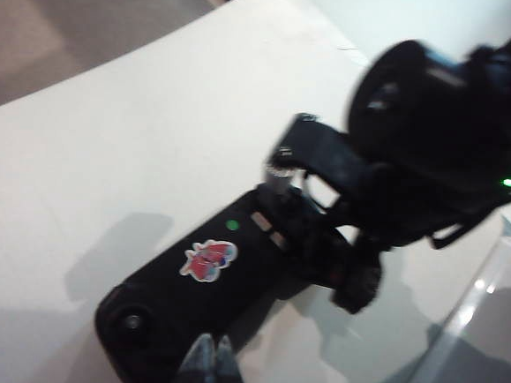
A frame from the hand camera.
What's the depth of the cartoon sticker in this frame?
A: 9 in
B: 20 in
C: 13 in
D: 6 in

C

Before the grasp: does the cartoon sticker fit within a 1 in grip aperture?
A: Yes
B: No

B

